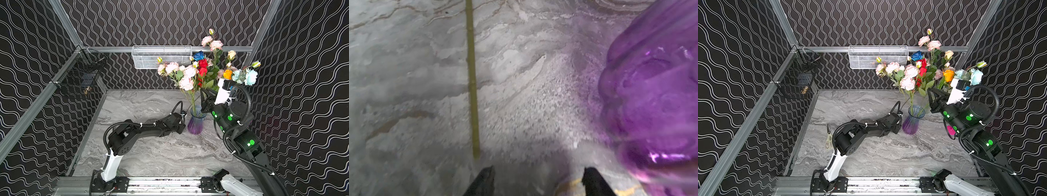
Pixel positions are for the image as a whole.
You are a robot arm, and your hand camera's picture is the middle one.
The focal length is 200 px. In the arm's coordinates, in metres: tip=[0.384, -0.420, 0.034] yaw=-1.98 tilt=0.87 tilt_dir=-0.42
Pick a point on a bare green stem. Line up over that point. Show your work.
Bare green stem: pixel (470, 49)
Where the gripper would land: (539, 185)
Gap right in the image ≈ -0.046 m
Gap up in the image ≈ 0.079 m
Image right, in the arm's axes = (cos(yaw), sin(yaw)) = (cos(-1.98), sin(-1.98)) = (-0.398, -0.917)
Image up, in the arm's axes = (-sin(yaw), cos(yaw)) = (0.917, -0.398)
Move = gap right × image right + gap up × image up = -0.046 × (-0.398, -0.917) + 0.079 × (0.917, -0.398) = (0.091, 0.011) m
New position = tip + move = (0.384, -0.420) + (0.091, 0.011) = (0.475, -0.409) m
Distance to move = √(0.091² + 0.011²) = 0.092 m
Already lined up (within 0.02 m)? 0.092 ≥ 0.02, so no
